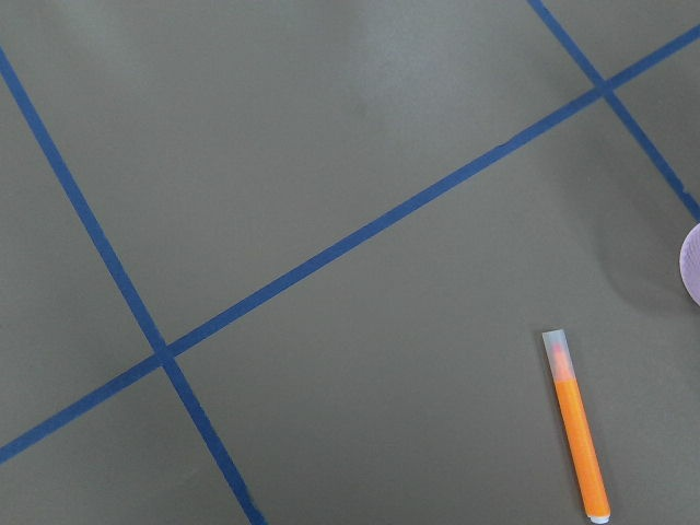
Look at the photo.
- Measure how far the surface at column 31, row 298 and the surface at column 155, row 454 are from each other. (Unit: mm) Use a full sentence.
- The 3D distance between the surface at column 31, row 298 and the surface at column 155, row 454 comes to 149 mm.
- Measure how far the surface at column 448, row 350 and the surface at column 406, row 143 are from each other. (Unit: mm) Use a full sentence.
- The 3D distance between the surface at column 448, row 350 and the surface at column 406, row 143 comes to 164 mm.
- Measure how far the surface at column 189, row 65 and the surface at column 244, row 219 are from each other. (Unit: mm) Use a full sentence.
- The 3D distance between the surface at column 189, row 65 and the surface at column 244, row 219 comes to 137 mm.
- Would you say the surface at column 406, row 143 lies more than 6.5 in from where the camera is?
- Yes.
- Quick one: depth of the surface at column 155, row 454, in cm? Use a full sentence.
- Looking through the camera, the surface at column 155, row 454 is about 35.9 cm away.
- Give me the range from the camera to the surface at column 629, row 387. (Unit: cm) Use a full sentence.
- The surface at column 629, row 387 appears at a camera distance of 37.3 cm.
